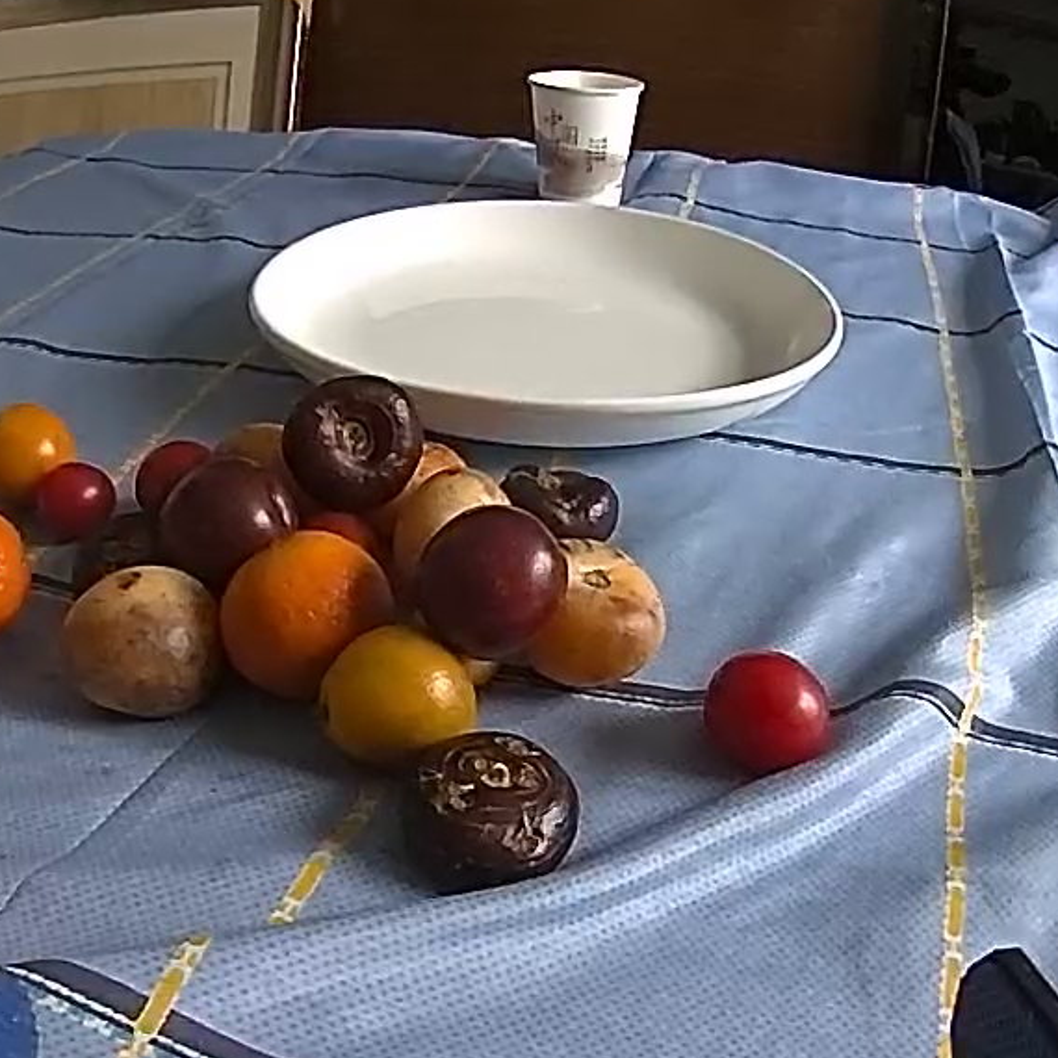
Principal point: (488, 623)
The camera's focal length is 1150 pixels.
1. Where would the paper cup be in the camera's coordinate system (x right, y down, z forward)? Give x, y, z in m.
(0.049, -0.331, 0.654)
